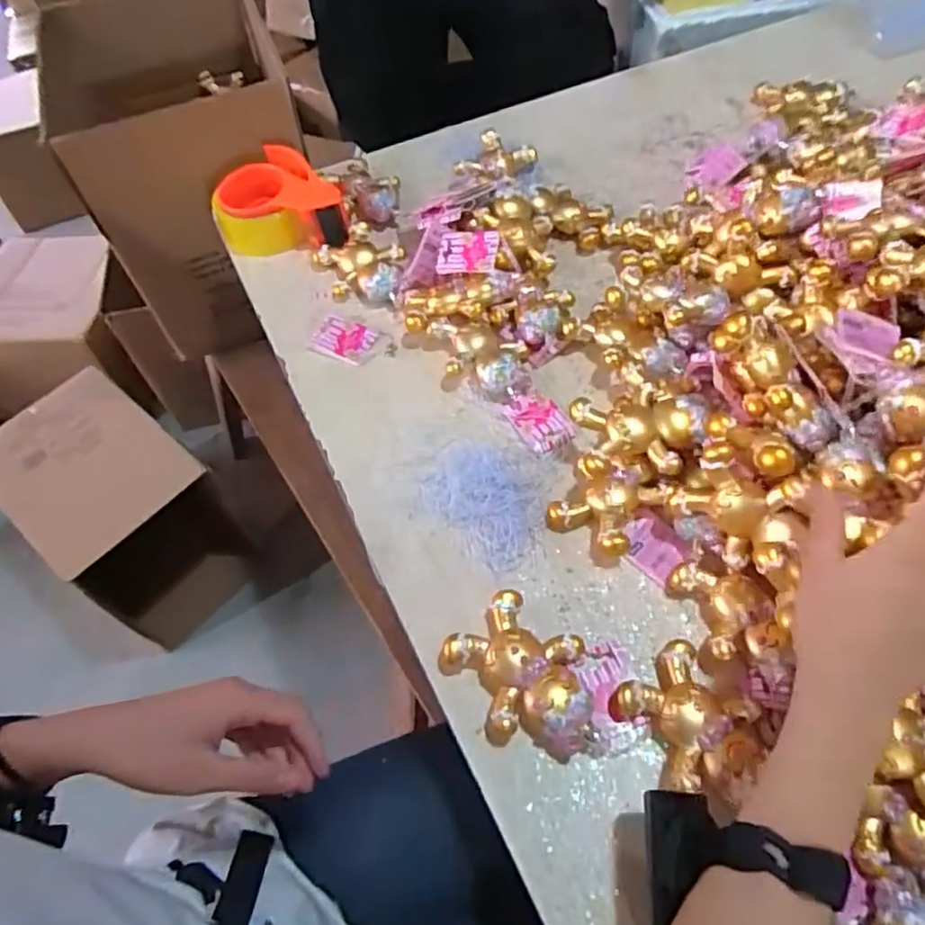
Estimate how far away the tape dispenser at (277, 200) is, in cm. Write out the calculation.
Edges: (210, 200), (343, 200)
Physical size ≈ 14.4 cm
Size in the image = 343 − 210 = 133 px
Focal length ≈ 660 px
Depth = focal length × physical size / size in the image = 660 × 14.4 / 133 = 71.5 cm
